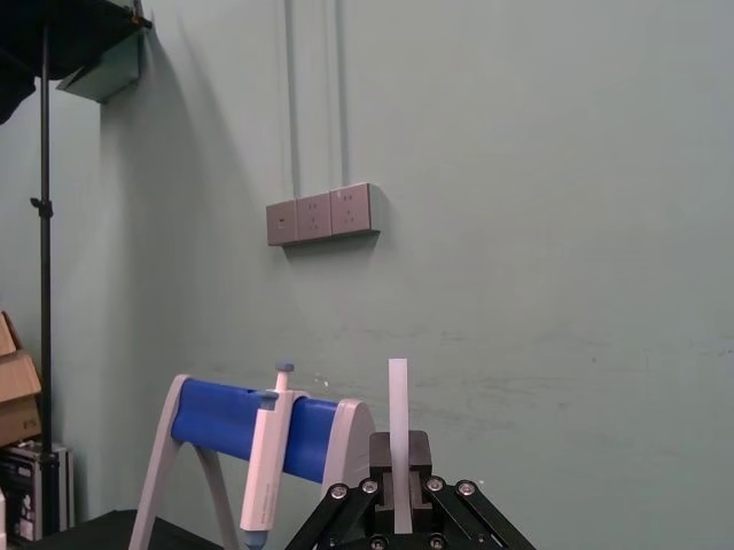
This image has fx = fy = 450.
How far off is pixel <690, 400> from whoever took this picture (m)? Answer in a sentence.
I'd estimate 0.570 meters.
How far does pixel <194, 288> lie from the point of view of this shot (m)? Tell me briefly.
Roughly 1.140 meters from the viewpoint.
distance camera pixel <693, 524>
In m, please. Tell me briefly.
0.568 meters or so.
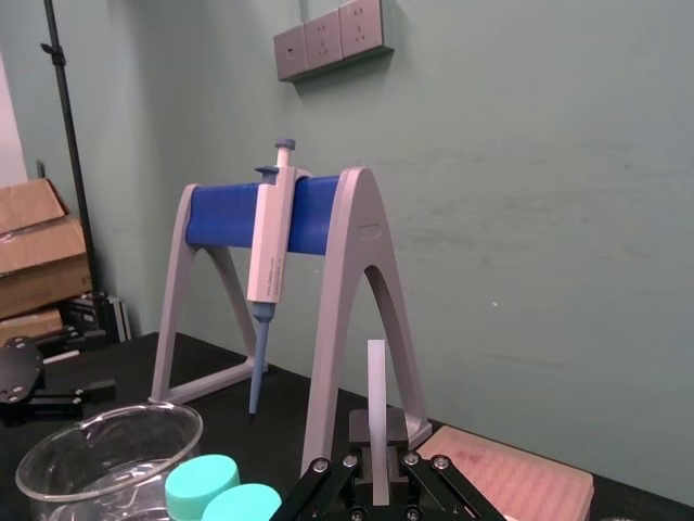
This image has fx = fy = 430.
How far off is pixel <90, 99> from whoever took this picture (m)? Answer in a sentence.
I'd estimate 1.507 meters.
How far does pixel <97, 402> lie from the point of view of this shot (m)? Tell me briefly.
Roughly 0.358 meters from the viewpoint.
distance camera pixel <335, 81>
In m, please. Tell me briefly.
0.810 meters or so.
